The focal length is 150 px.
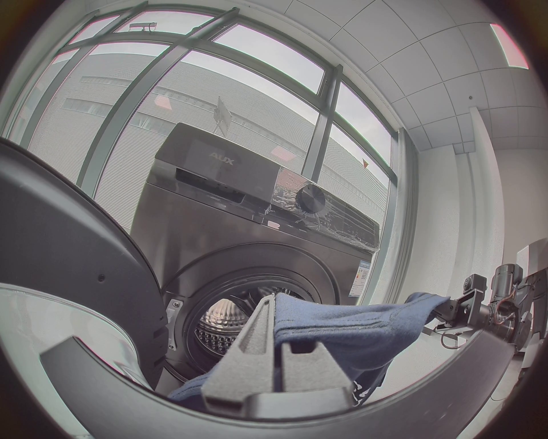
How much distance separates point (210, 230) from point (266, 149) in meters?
1.009

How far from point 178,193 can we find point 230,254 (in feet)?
0.448

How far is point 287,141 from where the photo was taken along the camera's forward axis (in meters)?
1.152

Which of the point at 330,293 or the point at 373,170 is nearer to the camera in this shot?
the point at 330,293

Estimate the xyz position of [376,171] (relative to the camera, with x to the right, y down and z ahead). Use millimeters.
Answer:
(1311, -603, 1629)

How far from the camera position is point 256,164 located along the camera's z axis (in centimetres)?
26.0

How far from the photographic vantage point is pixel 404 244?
5.006 ft

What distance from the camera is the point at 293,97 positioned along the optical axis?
1.157 m

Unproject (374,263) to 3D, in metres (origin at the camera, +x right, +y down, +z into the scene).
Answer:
(1.283, 0.583, 1.644)

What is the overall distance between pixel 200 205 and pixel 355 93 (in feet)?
7.512

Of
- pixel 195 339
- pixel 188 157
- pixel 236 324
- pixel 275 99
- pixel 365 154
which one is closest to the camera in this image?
pixel 188 157

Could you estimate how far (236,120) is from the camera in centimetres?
97.8

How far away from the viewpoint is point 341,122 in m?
1.275

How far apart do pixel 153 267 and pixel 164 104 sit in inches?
48.37

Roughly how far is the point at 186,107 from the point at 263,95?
633 millimetres

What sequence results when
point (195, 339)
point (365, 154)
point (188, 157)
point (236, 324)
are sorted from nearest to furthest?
point (188, 157)
point (195, 339)
point (236, 324)
point (365, 154)

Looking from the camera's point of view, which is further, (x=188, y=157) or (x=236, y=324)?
(x=236, y=324)

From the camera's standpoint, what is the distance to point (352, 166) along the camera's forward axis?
141.6 cm

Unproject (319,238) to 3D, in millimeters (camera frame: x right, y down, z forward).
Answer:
(98, 43, 311)

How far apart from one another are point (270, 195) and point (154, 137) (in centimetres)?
107.4

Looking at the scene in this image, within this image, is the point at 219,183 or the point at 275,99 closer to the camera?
the point at 219,183

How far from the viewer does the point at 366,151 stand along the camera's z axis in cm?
146.7

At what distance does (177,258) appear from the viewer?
0.217 metres
